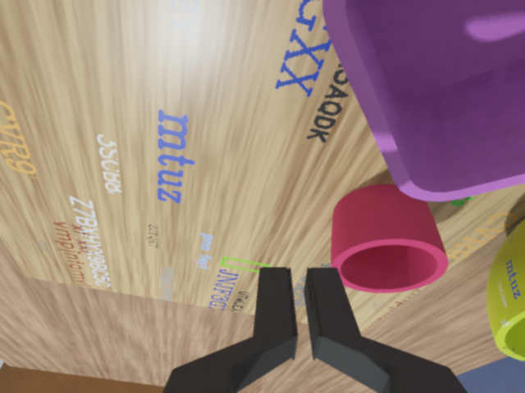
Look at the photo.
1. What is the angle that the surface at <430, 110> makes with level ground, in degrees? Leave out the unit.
90
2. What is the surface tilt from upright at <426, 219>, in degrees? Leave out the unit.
5
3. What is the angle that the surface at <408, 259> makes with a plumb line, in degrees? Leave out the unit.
4
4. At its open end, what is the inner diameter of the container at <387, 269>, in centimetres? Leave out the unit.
4.8
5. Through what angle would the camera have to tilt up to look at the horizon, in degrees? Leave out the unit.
39
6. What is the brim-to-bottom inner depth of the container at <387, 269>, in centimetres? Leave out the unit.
3.3
